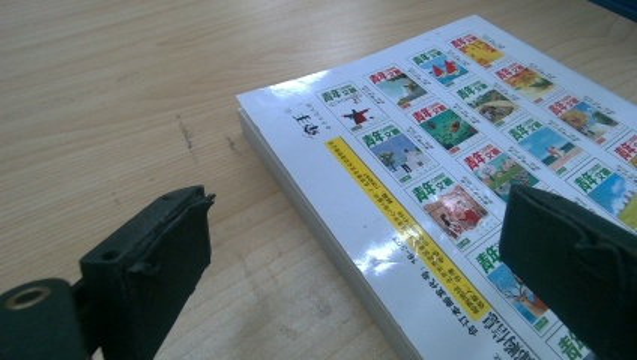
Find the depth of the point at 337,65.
8.8 inches.
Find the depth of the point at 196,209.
3.3 inches.
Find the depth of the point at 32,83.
8.2 inches.
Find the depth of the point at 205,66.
8.7 inches.
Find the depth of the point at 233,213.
6.2 inches.
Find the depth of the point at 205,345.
4.9 inches.
